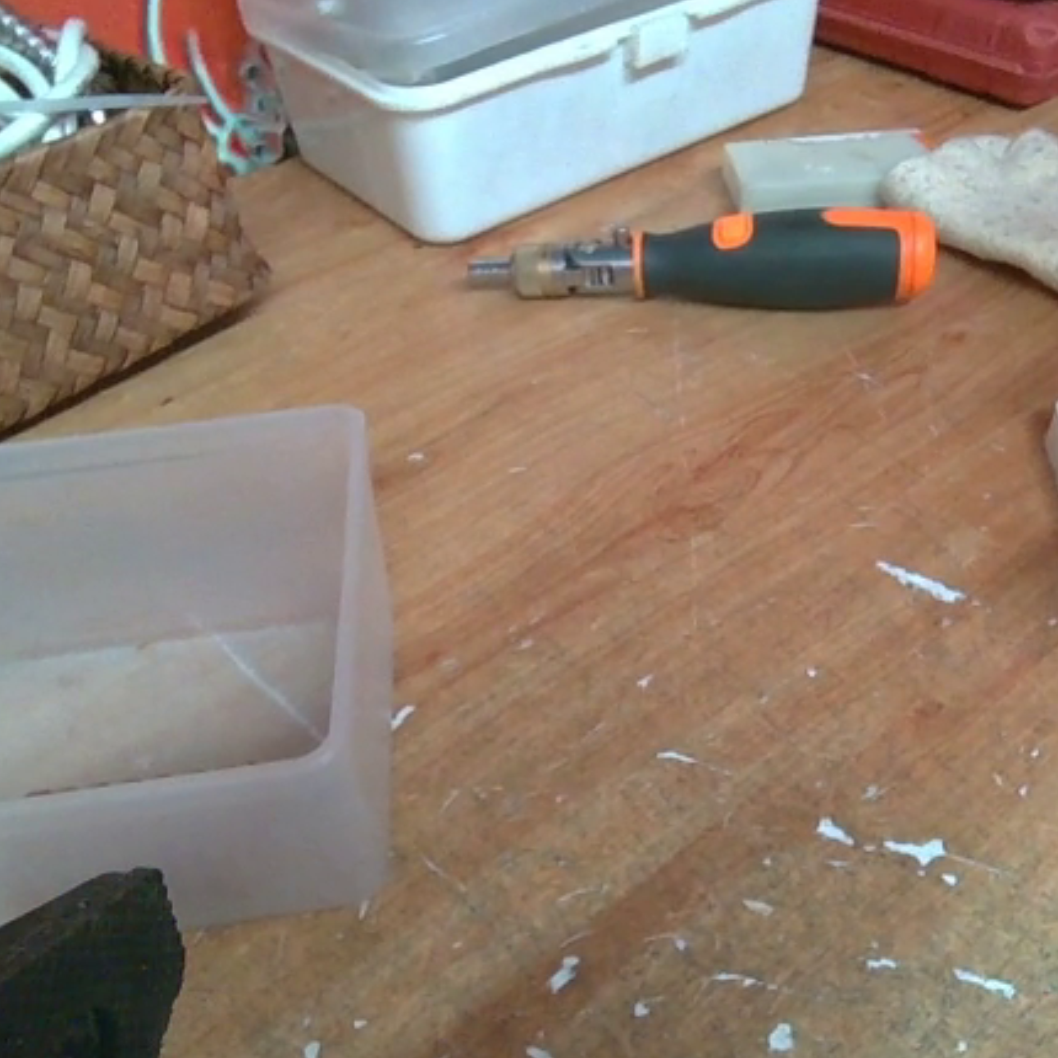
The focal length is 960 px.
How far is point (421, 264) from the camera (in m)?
0.427
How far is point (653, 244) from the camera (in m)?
0.383
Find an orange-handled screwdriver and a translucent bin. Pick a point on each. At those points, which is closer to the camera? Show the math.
Orange-handled screwdriver: at (798, 259), depth: about 37.0 cm
Translucent bin: at (109, 658), depth: about 28.0 cm
Depths: 28.0 < 37.0
Closer: translucent bin
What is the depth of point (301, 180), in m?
0.488
